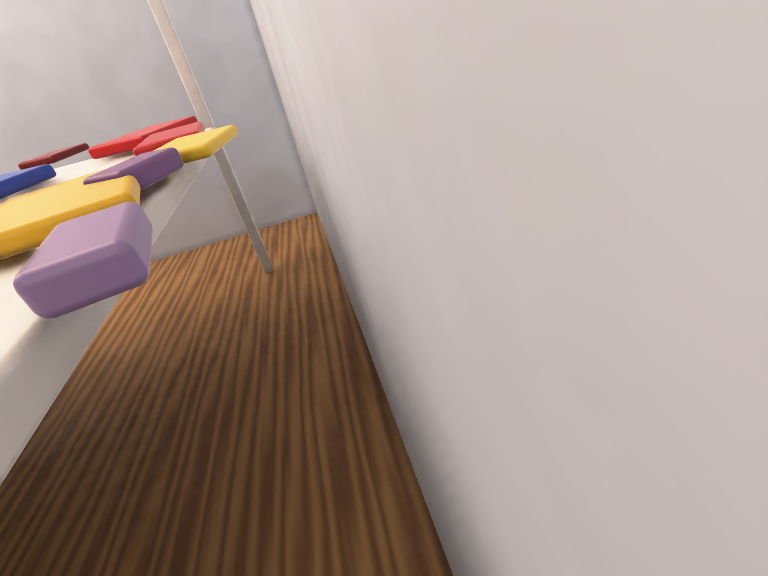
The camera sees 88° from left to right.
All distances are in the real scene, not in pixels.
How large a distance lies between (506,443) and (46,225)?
25.11 inches

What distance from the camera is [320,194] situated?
1.177 meters

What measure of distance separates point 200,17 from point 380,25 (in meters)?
2.617

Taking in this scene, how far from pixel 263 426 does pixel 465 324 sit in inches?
47.96

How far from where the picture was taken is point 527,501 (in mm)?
150

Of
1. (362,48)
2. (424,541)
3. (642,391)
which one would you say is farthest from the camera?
(424,541)

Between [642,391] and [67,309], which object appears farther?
[67,309]

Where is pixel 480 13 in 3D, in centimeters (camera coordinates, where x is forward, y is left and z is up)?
(7.8, -1.9, 5.4)

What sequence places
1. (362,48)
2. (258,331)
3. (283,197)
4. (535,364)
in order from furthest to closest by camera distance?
(283,197) > (258,331) > (362,48) > (535,364)

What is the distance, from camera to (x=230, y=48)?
223.3 centimetres

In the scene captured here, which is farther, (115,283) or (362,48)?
(115,283)

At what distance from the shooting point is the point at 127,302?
2.201m

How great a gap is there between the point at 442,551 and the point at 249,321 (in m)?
1.246

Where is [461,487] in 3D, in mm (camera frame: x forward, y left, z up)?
(302, -59, -153)

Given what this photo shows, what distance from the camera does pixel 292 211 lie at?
2.757 m

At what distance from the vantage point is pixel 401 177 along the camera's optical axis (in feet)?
0.586

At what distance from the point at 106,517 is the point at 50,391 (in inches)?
39.92

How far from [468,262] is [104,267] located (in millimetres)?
324

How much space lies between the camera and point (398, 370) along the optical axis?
1.674 ft

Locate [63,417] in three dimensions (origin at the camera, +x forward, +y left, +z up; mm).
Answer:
(1469, 1193, -482)

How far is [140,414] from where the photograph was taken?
1393 mm

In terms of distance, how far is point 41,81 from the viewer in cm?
209.1

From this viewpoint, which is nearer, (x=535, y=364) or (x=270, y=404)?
(x=535, y=364)
